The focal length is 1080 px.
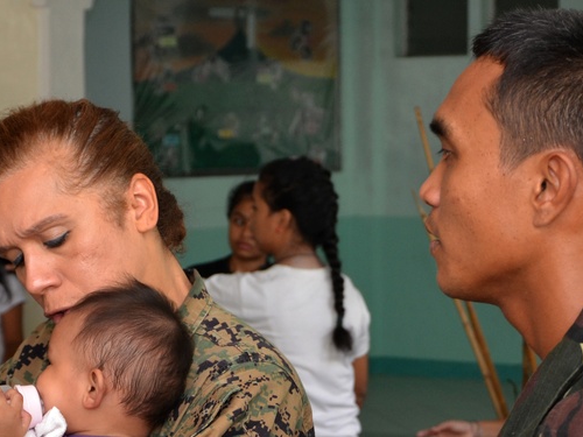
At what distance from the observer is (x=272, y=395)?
5.24ft

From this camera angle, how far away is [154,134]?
266 inches

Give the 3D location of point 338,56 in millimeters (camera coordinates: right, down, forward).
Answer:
(321, -1102, 7371)

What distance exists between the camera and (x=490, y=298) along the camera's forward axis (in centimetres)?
147

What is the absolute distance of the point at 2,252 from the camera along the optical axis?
5.52ft

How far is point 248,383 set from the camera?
1.58 metres

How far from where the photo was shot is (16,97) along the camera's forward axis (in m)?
4.16

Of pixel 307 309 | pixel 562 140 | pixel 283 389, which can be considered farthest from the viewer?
pixel 307 309

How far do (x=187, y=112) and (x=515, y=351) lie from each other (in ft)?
8.75

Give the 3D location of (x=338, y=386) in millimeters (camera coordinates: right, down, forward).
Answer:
(152, 540, 3484)

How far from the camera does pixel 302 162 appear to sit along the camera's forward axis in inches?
150

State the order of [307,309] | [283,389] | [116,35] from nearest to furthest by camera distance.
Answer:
[283,389] < [307,309] < [116,35]

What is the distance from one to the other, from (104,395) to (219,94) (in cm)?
536

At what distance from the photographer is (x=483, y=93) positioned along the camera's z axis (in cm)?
142

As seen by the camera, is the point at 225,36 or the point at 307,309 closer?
the point at 307,309

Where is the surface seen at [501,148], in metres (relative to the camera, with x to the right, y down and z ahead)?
(0.27, -0.09, 1.38)

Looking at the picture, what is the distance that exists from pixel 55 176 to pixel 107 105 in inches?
196

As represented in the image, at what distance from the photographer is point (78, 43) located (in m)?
4.30

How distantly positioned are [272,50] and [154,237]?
5487 millimetres

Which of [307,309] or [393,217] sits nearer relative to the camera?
[307,309]

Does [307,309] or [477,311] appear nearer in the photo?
[307,309]

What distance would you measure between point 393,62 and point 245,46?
1.08m

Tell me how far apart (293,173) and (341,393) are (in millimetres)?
783
